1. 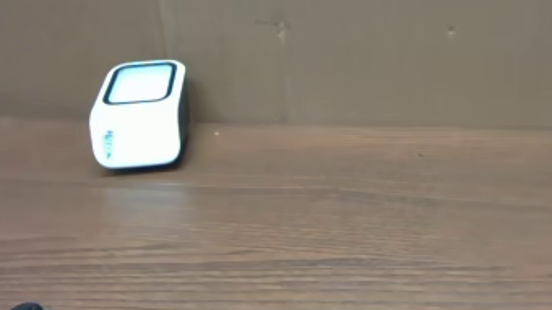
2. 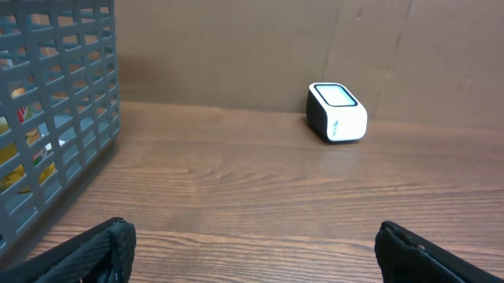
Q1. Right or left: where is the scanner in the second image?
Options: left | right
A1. right

